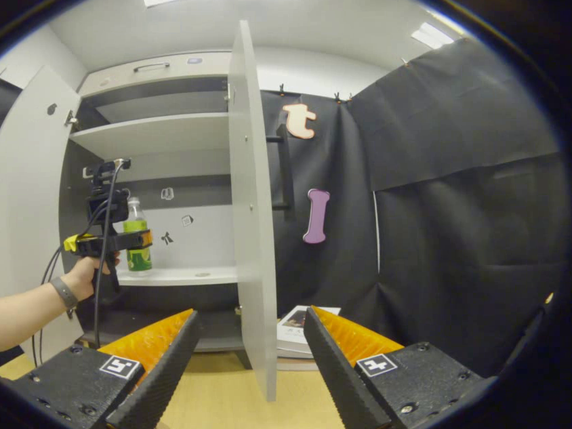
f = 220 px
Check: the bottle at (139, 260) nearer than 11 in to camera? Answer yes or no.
no
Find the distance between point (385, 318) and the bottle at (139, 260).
roughly 46.8 in
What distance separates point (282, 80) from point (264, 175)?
roughly 55.4 in
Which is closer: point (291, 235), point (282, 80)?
point (291, 235)
